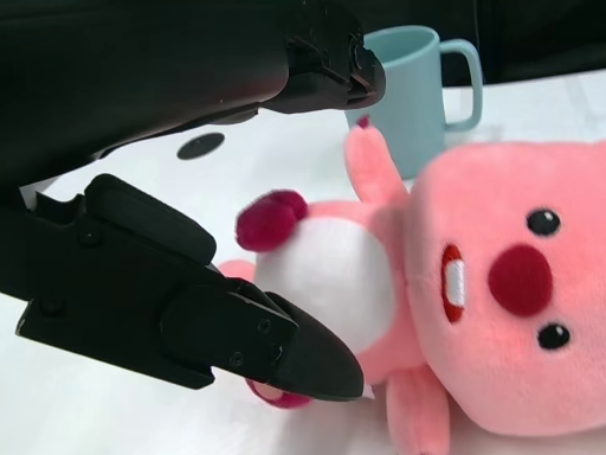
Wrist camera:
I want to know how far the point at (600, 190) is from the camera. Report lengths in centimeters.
16.4 centimeters

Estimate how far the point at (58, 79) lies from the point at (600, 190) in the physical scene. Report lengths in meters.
0.172 meters

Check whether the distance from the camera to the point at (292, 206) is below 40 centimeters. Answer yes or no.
yes

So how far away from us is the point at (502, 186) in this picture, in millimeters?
171 millimeters

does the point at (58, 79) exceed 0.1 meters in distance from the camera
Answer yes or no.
no

